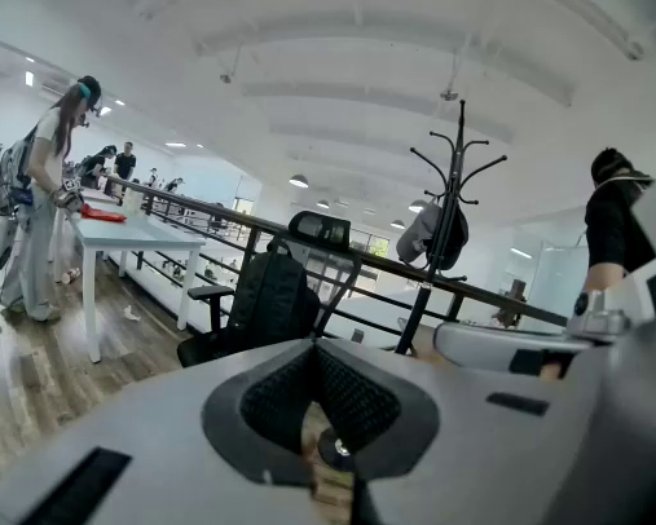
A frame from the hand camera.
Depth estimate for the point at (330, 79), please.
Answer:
2.4 m.
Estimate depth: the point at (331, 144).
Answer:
4.3 m.
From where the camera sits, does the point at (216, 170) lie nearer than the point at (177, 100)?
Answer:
No.
